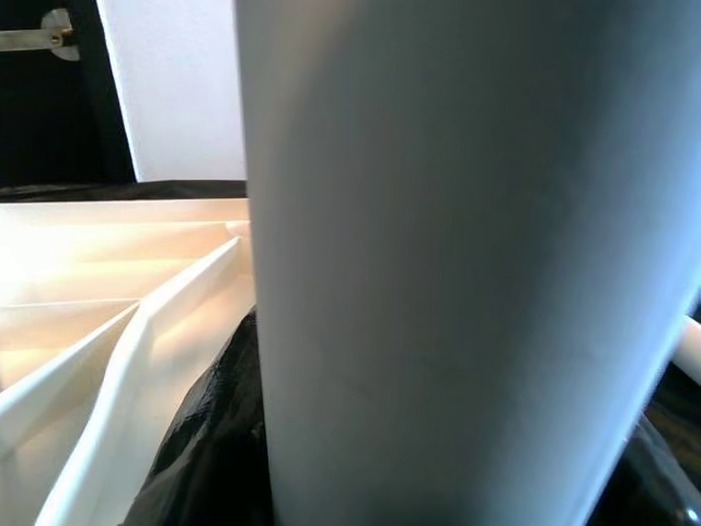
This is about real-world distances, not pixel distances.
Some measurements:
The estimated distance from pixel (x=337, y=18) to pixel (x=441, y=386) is 42mm.
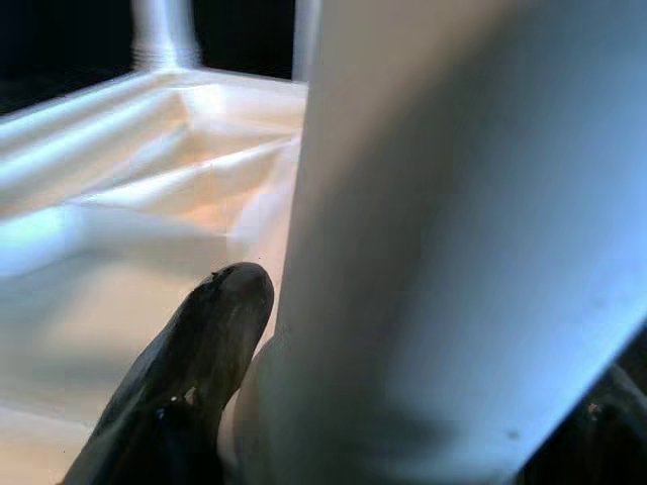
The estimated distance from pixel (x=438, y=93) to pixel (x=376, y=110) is 8mm.
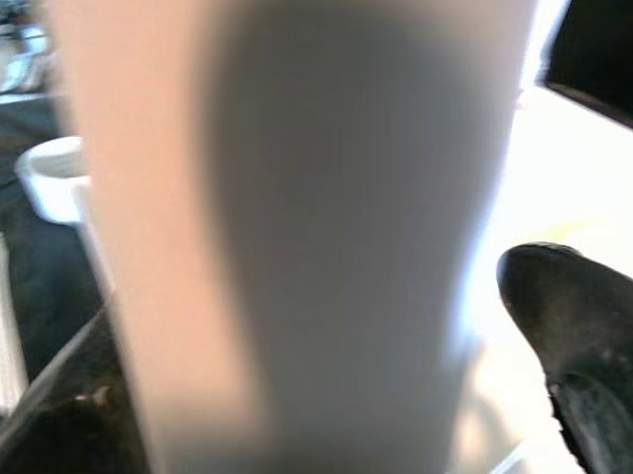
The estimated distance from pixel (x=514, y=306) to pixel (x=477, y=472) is 139mm.
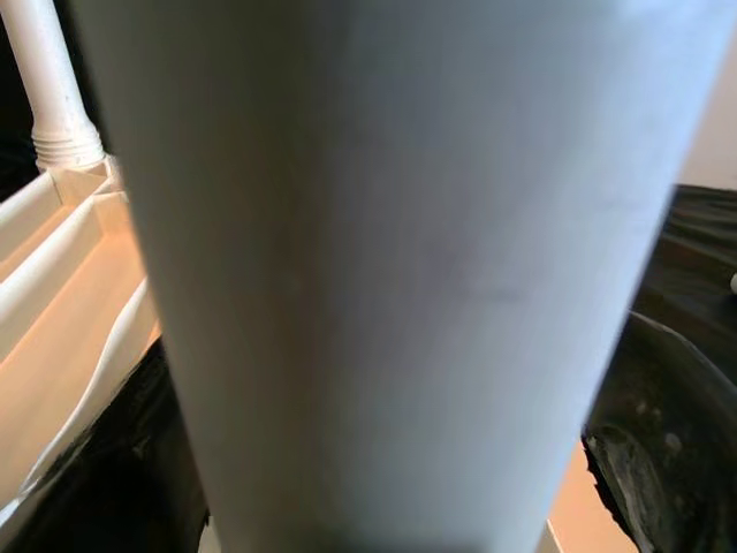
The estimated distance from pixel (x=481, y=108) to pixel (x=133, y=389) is 57mm.
